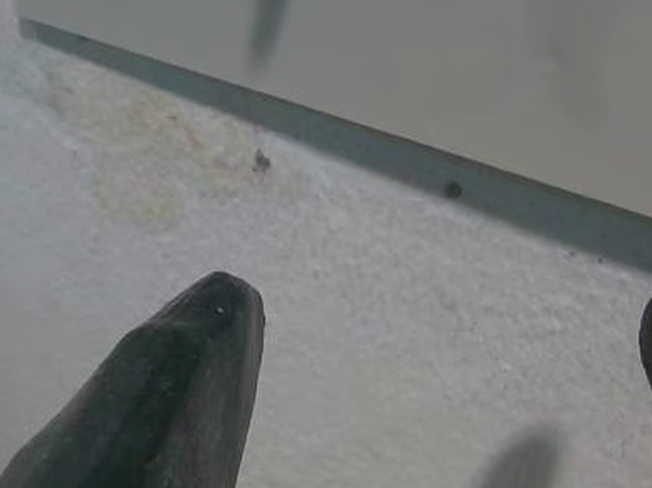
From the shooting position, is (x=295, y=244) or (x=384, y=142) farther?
(x=295, y=244)

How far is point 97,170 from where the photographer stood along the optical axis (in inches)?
8.48

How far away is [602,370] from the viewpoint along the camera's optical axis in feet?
0.426

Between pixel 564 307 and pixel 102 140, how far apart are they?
143 mm

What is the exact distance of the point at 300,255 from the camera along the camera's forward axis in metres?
0.173

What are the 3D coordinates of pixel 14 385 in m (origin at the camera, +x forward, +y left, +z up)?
(0.317, 0.139, -0.064)

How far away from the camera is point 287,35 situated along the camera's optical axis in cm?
15.0

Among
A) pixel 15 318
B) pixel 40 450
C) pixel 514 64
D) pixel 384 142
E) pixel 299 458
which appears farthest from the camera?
pixel 15 318

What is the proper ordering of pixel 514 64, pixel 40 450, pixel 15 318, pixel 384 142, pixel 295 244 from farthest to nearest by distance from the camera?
pixel 15 318 → pixel 295 244 → pixel 384 142 → pixel 514 64 → pixel 40 450

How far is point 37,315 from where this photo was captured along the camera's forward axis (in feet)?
0.903

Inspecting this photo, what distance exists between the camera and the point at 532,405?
0.143 metres

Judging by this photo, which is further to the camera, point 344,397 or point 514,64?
point 344,397

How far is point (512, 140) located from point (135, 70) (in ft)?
0.359

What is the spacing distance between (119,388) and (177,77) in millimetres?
126

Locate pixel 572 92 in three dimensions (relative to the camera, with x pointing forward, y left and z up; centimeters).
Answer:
(11.5, -4.3, 2.6)

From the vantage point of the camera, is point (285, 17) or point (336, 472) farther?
point (336, 472)

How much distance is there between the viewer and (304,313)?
0.589ft

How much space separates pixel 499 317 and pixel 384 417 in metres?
0.048

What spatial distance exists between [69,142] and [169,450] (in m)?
0.176

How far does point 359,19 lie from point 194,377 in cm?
9.1

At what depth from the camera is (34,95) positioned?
0.222 m

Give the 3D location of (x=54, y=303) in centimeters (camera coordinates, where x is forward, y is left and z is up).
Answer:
(26.4, 10.1, -2.3)

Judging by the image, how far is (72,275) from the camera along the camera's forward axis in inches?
9.73
